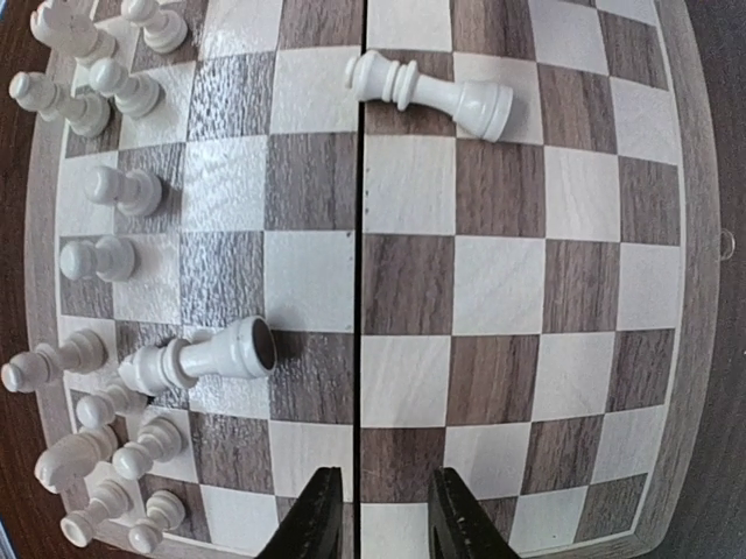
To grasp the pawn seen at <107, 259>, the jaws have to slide left.
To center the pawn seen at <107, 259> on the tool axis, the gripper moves 0.088m left and 0.050m up.
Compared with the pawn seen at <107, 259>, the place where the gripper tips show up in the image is lower.
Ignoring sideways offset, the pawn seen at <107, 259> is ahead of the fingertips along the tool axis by 0.036m.
